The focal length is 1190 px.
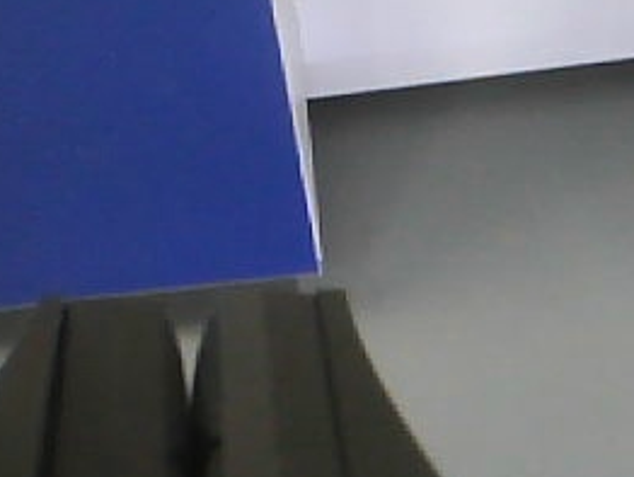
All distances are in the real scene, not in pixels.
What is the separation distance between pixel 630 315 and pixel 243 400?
114.7 cm

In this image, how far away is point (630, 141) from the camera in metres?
1.361

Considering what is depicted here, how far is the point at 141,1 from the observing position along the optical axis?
96.9 cm

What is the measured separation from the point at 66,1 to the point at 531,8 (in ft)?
2.114

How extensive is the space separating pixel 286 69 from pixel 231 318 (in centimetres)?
95.4

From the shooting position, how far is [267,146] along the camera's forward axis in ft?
3.574

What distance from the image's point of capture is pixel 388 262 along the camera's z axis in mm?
1290

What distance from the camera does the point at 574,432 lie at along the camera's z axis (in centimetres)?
112.7

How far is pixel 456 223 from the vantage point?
1.315 metres

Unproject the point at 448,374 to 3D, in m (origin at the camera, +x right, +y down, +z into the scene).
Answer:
(0.123, 0.126, 1.184)

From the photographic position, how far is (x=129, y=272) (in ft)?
3.929

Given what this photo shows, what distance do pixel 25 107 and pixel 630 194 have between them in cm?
64.7

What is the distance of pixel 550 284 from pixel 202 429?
3.835 feet

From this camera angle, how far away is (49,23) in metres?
0.978

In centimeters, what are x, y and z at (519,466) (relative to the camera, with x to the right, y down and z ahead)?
(17.3, 19.5, 111.1)

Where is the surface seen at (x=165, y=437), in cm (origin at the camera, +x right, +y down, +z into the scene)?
(-1.2, 1.5, 9.6)

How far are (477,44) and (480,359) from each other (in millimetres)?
431

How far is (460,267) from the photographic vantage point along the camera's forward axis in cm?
127.0
